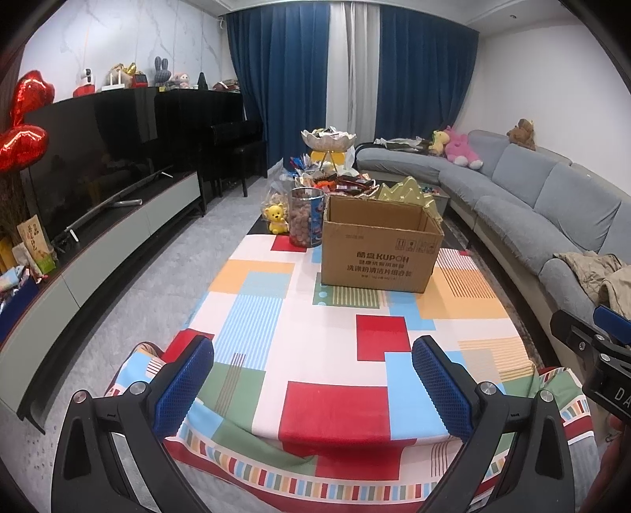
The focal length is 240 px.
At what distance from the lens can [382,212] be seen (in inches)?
21.73

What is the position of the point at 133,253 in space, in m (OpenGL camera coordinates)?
(-1.010, 0.082, -1.097)

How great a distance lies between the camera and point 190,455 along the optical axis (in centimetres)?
22.0

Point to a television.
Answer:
(102, 158)

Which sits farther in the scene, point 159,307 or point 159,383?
point 159,307

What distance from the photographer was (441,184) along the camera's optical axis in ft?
6.032

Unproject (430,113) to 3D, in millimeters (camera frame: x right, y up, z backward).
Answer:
(1396, 1835, -2205)

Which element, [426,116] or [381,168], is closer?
[381,168]

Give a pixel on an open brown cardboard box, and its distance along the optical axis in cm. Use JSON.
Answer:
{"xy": [380, 253], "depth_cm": 45.4}

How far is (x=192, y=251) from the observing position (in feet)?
4.612

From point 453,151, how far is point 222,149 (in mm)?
2294

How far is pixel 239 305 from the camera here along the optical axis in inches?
18.48

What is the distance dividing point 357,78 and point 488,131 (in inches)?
66.39

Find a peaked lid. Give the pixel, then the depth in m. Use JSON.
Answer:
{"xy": [409, 195], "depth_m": 0.587}

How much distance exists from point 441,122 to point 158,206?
9.876ft

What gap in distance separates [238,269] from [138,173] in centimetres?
147.3

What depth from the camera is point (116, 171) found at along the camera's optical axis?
1104 mm

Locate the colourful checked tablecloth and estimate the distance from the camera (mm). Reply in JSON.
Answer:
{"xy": [327, 339], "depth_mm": 406}

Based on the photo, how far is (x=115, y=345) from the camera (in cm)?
78.3

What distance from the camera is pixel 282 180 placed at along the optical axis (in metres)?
0.796
